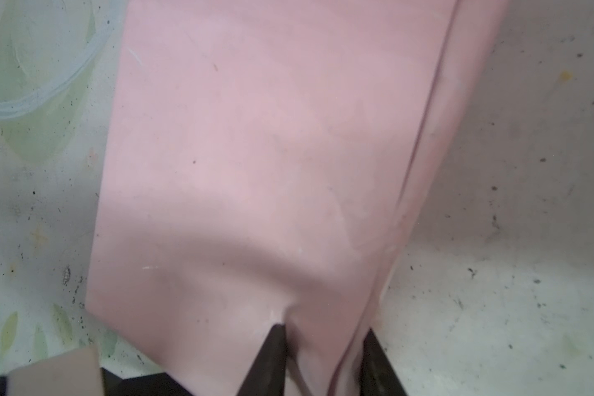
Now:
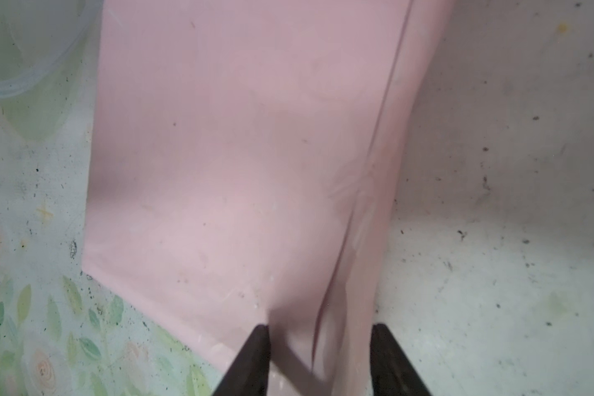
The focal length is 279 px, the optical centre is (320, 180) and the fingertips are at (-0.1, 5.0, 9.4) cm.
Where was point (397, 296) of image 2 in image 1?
[407, 334]
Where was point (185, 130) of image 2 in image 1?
[205, 168]
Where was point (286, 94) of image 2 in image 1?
[307, 139]
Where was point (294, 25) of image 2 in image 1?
[316, 71]
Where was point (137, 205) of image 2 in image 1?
[150, 243]
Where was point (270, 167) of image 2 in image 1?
[290, 212]
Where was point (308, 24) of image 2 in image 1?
[330, 71]
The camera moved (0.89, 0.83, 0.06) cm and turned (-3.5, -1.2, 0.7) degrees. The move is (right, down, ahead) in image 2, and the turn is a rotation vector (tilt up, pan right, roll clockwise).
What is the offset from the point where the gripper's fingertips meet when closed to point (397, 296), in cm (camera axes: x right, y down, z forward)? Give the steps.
Same point in image 1: (407, 334)
Lens distortion: small, but non-square pixels can throw off triangulation
Estimated depth ≈ 15.5 cm
Right of the camera ≈ 4.3 cm
Down from the camera ≈ 6.0 cm
Offset = (right, down, depth) - fingertips = (4.3, 6.0, 15.5) - (-0.1, 5.0, 9.4) = (4.4, 1.0, 6.1) cm
Is that point where the fingertips would close? no
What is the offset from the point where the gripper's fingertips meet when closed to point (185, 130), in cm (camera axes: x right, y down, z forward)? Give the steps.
Same point in image 1: (205, 168)
Lens distortion: small
Without the rotation = (205, 168) rotated by (3.5, 1.2, -0.7) degrees = (211, 152)
Shift in x = 211 - 185 = 26 px
Pixels from centre = 211 - 320 = -109 px
Depth = (focal length · move right - pixels from centre · move ahead) / shift = (279 · 0.89 - (-109) · 0.06) / 26 = (248.31 - (-6.54)) / 26 = 254.85 / 26 = 9.8 cm
Right of the camera = (x - centre x) · depth / focal length = (185 - 320) · 9.8 / 279 = -4.7 cm
Down from the camera = (y - centre y) · depth / focal length = (130 - 180) · 9.8 / 279 = -1.8 cm
Offset = (right, down, depth) - fingertips = (-4.7, -1.8, 9.8) - (-0.1, 5.0, 9.4) = (-4.6, -6.8, 0.4) cm
Is that point where the fingertips would close? no
